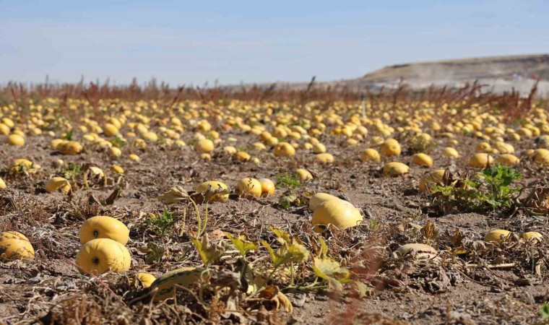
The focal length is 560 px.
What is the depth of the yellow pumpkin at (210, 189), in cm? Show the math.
Endpoints: (196, 191), (229, 191)
Real span ≈ 33.5 cm
Span in the image = 229 - 196 = 33 px
Depth = focal length · real span / span in the image = 560 · 33.5 / 33 = 568.5 cm
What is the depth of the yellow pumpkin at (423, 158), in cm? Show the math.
Endpoints: (412, 157), (433, 161)
Real span ≈ 32.5 cm
Span in the image = √((433 - 412)² + (161 - 157)²) = 21 px
Depth = focal length · real span / span in the image = 560 · 32.5 / 21 = 866.7 cm
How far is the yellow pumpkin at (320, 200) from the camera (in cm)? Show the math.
Endpoints: (310, 210), (337, 196)
Real span ≈ 27.4 cm
Span in the image = √((337 - 310)² + (210 - 196)²) = 30 px
Depth = focal length · real span / span in the image = 560 · 27.4 / 30 = 511.5 cm
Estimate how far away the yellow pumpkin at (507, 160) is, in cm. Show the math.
Endpoints: (496, 158), (520, 161)
Real span ≈ 35.6 cm
Span in the image = √((520 - 496)² + (161 - 158)²) = 24 px
Depth = focal length · real span / span in the image = 560 · 35.6 / 24 = 830.7 cm
